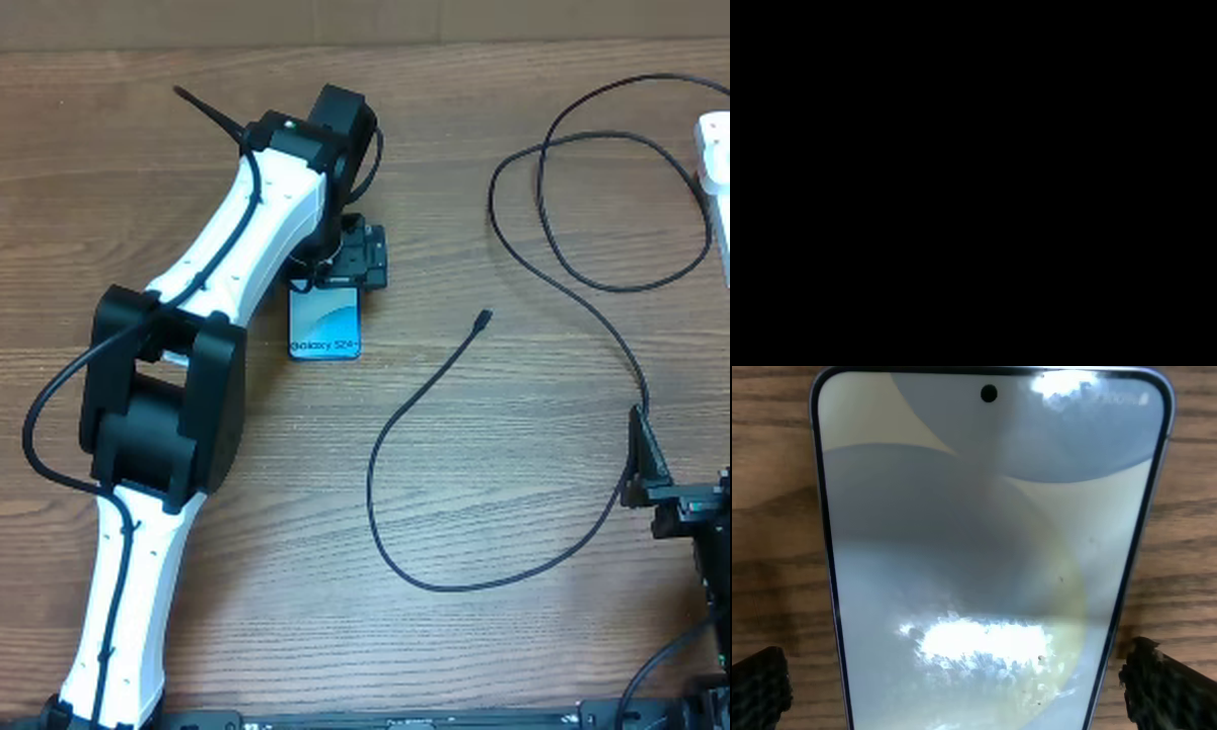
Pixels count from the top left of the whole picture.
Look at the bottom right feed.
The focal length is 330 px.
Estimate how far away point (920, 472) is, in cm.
7.5
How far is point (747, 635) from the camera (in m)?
0.101
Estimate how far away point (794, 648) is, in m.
0.103
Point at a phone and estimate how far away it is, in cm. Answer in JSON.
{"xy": [992, 548], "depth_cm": 8.1}
